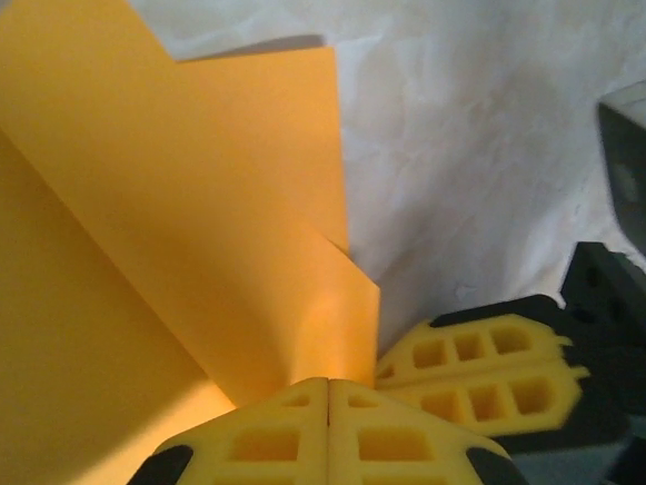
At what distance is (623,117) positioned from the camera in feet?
0.31

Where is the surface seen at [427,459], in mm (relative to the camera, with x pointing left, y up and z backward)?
(-16, -33, -66)

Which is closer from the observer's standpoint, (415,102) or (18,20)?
(18,20)

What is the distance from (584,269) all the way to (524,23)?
90mm

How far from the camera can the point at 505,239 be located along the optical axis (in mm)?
185

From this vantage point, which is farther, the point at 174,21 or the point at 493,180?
the point at 493,180

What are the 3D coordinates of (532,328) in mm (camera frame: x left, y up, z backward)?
(-61, -25, -127)

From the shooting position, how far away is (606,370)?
10.7 centimetres

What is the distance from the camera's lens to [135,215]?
7.8 centimetres

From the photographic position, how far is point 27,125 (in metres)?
0.07

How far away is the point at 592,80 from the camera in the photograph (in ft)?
0.69

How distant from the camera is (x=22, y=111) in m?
0.06

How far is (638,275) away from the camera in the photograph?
136mm

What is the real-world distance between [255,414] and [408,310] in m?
0.08

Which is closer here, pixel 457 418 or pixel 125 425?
pixel 125 425

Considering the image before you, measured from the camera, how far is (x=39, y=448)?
0.08 meters

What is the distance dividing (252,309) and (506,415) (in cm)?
6.8

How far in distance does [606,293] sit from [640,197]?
0.04m

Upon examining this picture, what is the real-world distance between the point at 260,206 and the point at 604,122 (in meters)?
0.09

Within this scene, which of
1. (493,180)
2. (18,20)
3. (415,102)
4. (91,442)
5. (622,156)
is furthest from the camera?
(493,180)

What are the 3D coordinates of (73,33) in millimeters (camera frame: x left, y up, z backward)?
(38, 32, -66)

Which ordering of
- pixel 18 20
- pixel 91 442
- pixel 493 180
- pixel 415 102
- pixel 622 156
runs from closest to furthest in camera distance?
pixel 18 20 → pixel 91 442 → pixel 622 156 → pixel 415 102 → pixel 493 180
